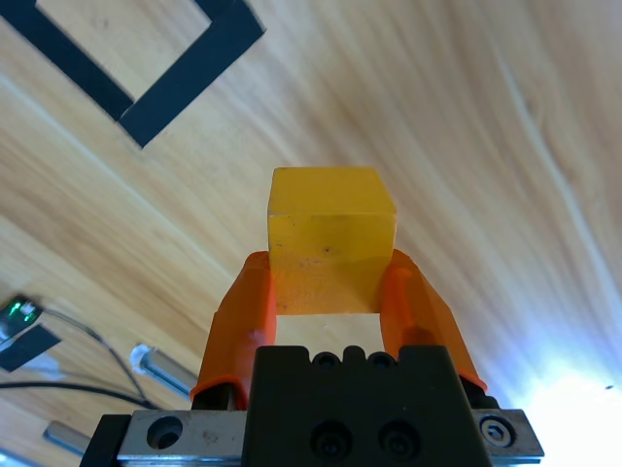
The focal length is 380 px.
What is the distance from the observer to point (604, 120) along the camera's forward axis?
0.20 m

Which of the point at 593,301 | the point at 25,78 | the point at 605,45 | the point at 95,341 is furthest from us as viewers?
the point at 95,341

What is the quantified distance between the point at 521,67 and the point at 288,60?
120 mm

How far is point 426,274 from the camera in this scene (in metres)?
0.27

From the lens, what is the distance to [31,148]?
0.763 feet

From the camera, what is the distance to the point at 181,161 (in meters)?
0.23

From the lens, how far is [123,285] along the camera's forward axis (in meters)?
0.29

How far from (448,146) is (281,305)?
0.474 feet

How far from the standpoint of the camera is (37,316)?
30.8cm

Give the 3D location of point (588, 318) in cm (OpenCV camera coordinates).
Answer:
(21.2, 5.9, 28.8)

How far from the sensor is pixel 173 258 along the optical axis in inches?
10.85

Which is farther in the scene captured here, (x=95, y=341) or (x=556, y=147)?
(x=95, y=341)

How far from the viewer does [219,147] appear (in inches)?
8.92

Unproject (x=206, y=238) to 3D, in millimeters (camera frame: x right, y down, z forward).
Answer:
(-72, -2, 264)

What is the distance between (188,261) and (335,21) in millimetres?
183

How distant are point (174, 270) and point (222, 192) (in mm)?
80

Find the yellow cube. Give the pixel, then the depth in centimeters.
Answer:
(330, 234), 12.1 centimeters

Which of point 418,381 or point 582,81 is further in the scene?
point 582,81

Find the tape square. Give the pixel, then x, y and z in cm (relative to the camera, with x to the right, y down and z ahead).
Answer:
(190, 79), at (-6.5, -8.8, 20.5)
